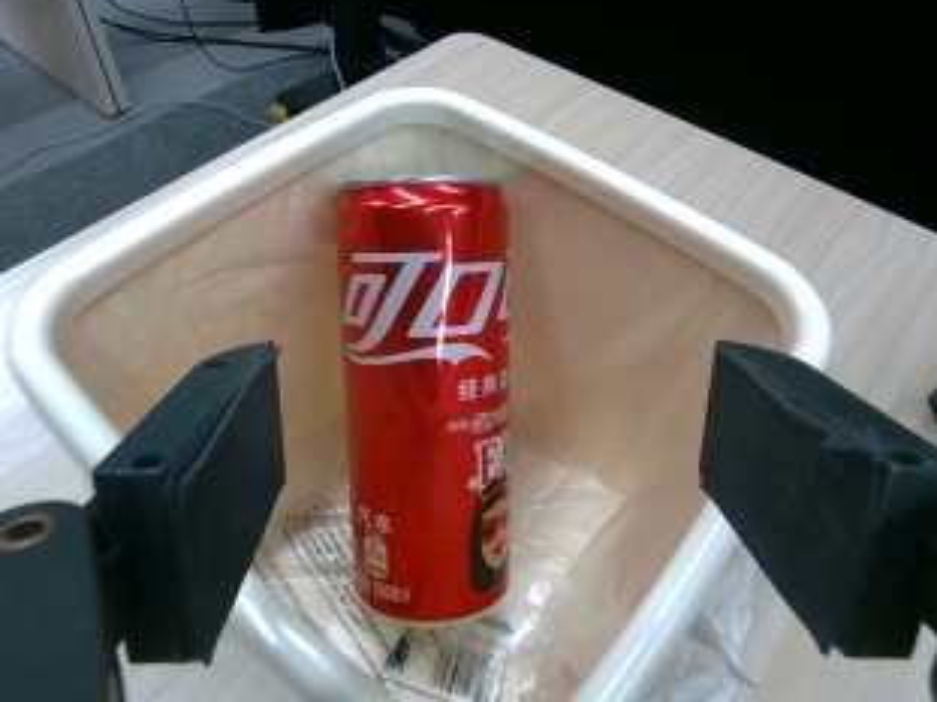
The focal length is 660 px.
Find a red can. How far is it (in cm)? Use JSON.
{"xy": [426, 221], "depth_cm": 19.2}
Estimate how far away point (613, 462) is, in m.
0.272
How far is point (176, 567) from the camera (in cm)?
6.6
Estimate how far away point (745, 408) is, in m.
0.089
